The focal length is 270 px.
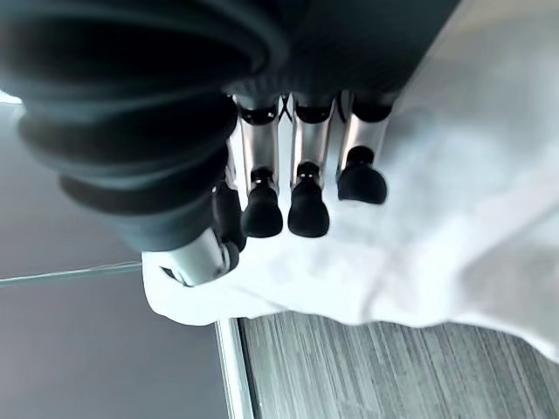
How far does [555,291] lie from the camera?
4.62 inches

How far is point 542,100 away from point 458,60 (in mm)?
33

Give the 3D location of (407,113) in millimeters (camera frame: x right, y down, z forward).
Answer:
(66, -51, 130)

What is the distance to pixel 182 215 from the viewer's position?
0.075 m

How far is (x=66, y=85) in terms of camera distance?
44 mm

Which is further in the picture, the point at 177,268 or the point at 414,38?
the point at 177,268

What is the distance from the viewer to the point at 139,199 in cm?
6.8

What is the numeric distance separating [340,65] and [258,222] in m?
0.069

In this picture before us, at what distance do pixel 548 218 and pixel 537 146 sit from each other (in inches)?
1.15

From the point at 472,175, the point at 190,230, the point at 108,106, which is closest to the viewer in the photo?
the point at 108,106

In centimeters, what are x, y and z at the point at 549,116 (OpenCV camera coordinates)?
(10.4, -3.9, 10.0)

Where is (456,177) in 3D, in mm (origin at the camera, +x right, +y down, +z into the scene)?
(87, -21, 127)

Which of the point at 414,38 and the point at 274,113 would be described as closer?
the point at 414,38

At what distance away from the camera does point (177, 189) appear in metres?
0.069

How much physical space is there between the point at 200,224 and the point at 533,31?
0.439ft

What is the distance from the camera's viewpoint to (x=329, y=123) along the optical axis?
0.115 meters

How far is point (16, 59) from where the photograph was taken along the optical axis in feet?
0.136

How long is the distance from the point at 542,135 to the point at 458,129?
28 mm

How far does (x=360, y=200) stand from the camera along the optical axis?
10.6 cm

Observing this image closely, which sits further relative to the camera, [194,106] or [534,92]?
[534,92]

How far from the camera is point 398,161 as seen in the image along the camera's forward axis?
0.140 metres

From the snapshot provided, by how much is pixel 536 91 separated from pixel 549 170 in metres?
0.030

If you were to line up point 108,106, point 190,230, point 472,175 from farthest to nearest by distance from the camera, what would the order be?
point 472,175 > point 190,230 > point 108,106
